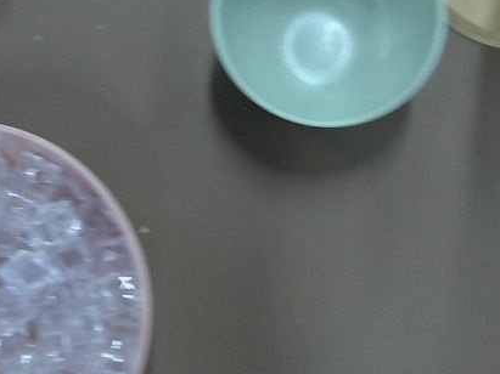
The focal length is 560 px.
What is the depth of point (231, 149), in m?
0.358
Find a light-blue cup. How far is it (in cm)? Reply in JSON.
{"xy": [329, 7], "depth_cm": 35.8}
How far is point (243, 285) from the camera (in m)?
0.350
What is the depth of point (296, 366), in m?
0.345
